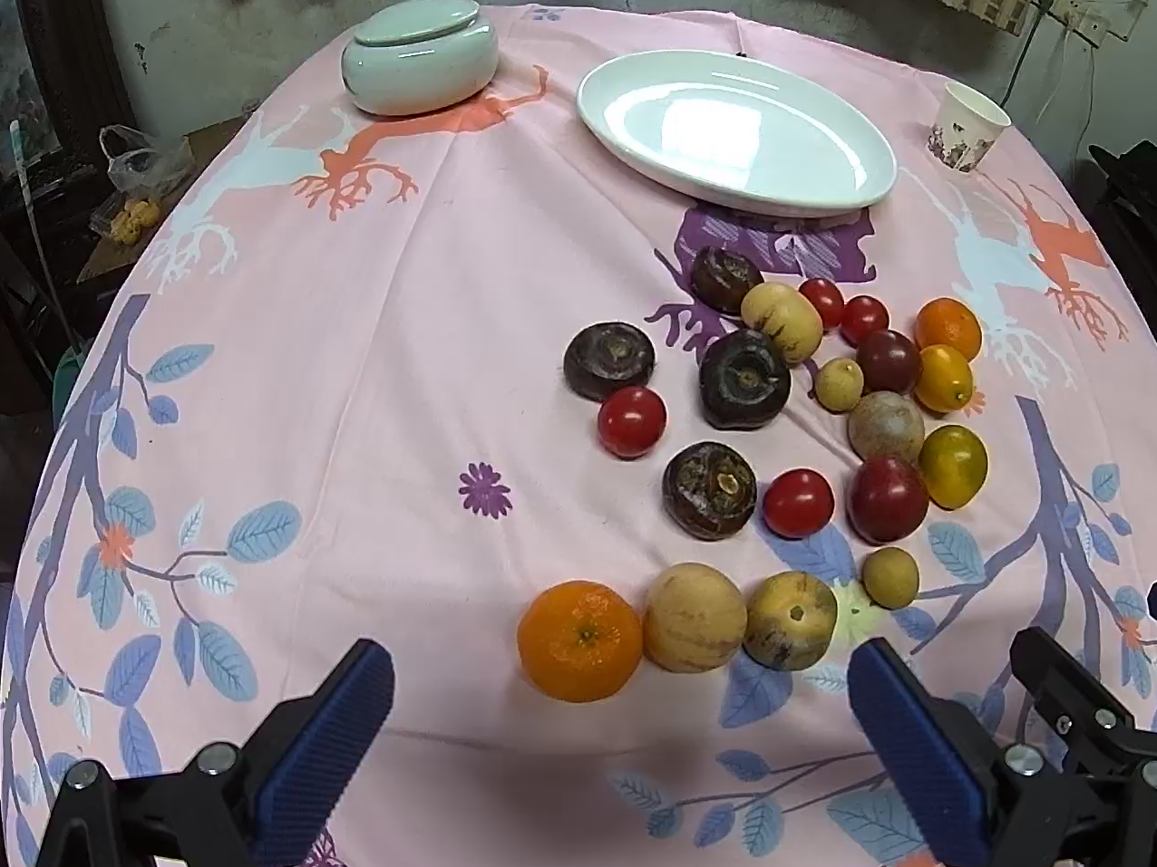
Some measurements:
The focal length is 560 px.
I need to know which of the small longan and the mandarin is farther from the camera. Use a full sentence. Of the pair the small longan and the mandarin, the one farther out is the small longan.
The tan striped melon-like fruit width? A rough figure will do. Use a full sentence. The tan striped melon-like fruit measures 0.04m across.
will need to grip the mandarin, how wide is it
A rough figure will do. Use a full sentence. The real width of the mandarin is roughly 0.05m.
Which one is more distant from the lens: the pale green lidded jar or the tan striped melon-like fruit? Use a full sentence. Out of the pale green lidded jar and the tan striped melon-like fruit, the one further from the camera is the pale green lidded jar.
